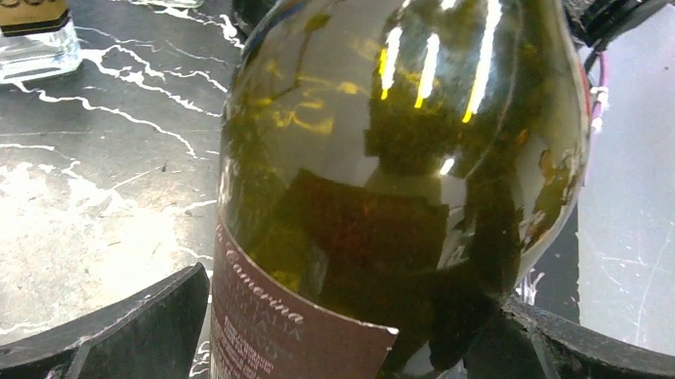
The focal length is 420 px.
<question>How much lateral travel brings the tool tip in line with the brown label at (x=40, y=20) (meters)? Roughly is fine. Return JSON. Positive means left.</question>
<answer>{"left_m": 0.16}</answer>
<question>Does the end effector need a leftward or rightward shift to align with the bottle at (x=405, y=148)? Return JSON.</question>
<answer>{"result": "right"}</answer>
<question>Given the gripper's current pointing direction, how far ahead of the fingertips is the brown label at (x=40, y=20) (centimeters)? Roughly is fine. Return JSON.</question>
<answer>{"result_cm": 15}</answer>
